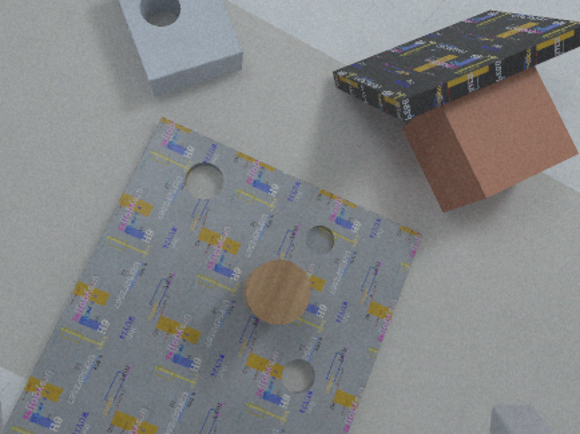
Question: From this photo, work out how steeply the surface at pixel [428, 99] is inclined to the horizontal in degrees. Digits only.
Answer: 35

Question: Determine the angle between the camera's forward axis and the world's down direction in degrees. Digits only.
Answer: 10

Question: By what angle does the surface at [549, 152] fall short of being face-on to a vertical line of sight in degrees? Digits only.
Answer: 0

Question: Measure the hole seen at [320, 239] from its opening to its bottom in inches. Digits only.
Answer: 0.2

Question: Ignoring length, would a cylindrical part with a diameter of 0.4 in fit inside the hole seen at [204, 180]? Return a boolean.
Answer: True

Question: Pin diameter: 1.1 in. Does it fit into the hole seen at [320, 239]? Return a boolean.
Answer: False

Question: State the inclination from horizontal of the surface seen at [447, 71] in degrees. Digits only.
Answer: 55

